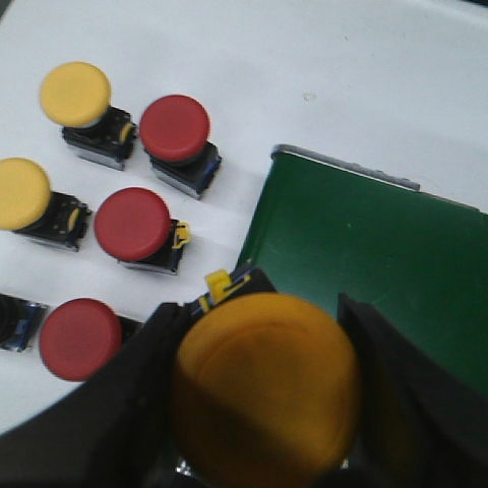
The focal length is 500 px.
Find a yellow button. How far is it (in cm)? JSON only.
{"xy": [267, 381], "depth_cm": 9.5}
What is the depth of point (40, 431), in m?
0.068
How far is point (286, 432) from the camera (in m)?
0.093
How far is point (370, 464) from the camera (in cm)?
9.8
